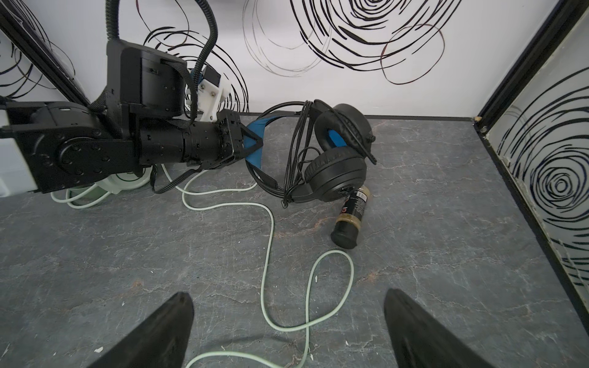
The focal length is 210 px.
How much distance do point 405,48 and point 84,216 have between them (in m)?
0.754

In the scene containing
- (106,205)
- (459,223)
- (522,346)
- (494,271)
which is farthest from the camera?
(106,205)

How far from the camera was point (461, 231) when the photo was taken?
33.8 centimetres

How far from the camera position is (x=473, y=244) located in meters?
0.325

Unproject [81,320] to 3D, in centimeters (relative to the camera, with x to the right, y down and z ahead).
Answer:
(-31.4, 19.8, 31.3)

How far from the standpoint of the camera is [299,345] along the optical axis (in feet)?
0.892

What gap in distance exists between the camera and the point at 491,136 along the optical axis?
50.4 centimetres

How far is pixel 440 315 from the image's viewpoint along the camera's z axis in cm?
27.7

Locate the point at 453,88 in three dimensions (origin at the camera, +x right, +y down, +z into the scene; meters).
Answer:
(0.386, -0.204, 0.478)

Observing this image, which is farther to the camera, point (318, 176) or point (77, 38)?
point (77, 38)

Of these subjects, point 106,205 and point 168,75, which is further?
point 106,205

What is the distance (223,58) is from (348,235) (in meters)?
0.503

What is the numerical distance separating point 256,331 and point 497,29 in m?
0.649

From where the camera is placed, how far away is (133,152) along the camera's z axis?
0.737 ft

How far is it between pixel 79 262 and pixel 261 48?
55.1 cm

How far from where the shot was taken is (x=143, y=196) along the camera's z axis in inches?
17.52

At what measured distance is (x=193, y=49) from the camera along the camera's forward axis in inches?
20.91

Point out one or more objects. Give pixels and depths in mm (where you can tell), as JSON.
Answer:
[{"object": "white cable", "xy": [271, 229]}, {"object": "tabletop", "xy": [430, 191], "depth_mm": 388}, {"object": "black headphones", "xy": [337, 152], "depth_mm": 284}]
